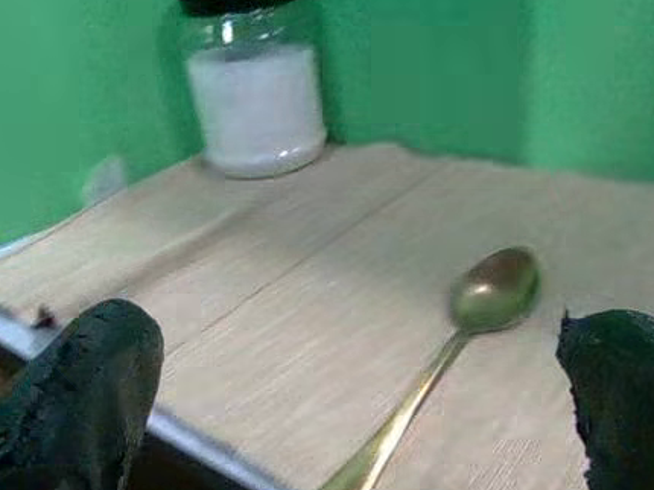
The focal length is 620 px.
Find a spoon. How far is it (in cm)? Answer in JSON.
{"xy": [493, 297], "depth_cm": 30.0}
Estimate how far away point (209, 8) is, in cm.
45.3
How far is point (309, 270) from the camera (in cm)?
38.4
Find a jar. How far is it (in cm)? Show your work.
Pixel: (250, 49)
Edges: (188, 82), (316, 59)
Apparent size = sqrt((316 - 188)**2 + (82 - 59)**2) = 130 px
True size ~ 10.6 cm
Depth = focal length * true size / apparent size = 620 * 10.6 / 130 = 50.6 cm
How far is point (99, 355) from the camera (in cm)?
7.8
